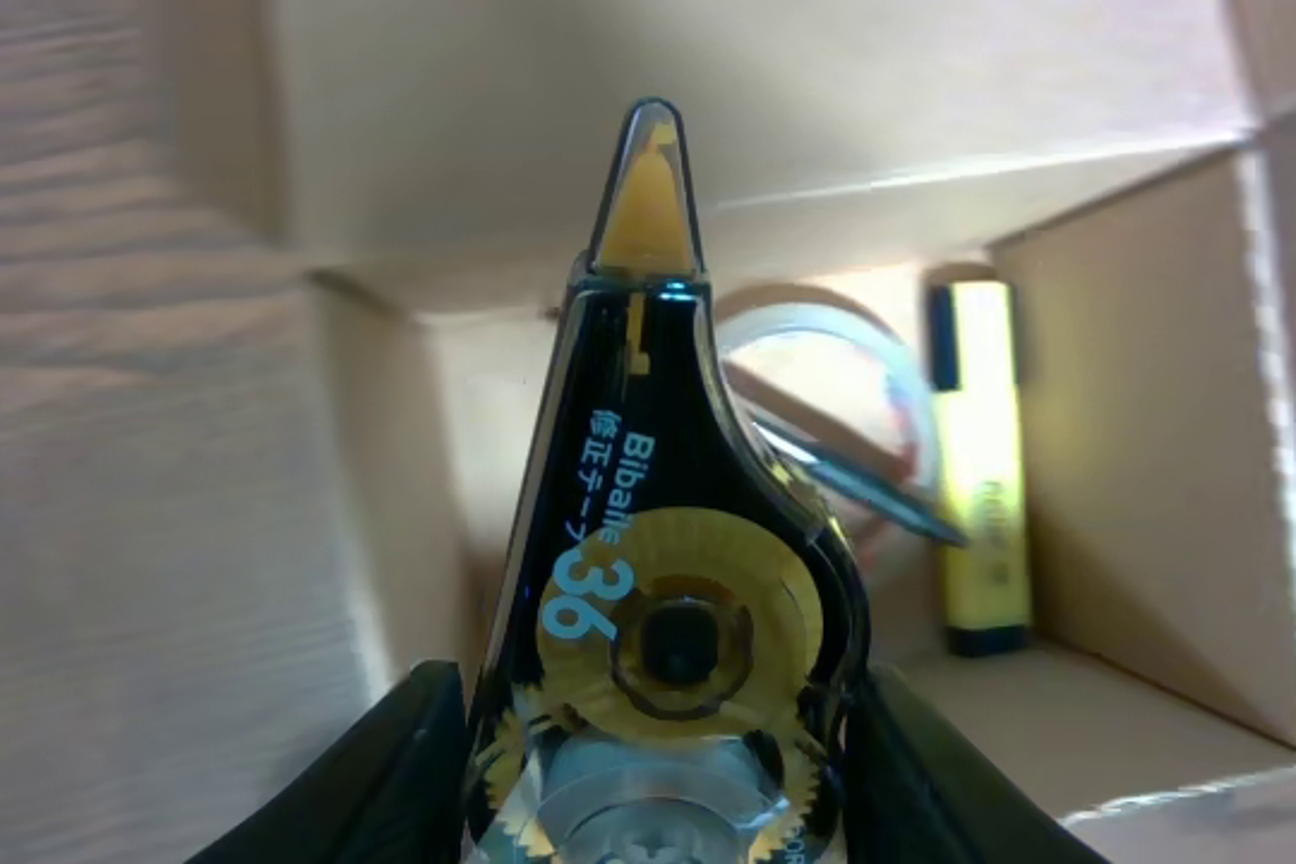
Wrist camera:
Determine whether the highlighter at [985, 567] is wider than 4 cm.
No.

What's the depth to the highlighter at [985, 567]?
24.1 cm.

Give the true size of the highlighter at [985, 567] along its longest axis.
11.6 cm.

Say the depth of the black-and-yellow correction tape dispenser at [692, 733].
7.4 cm.

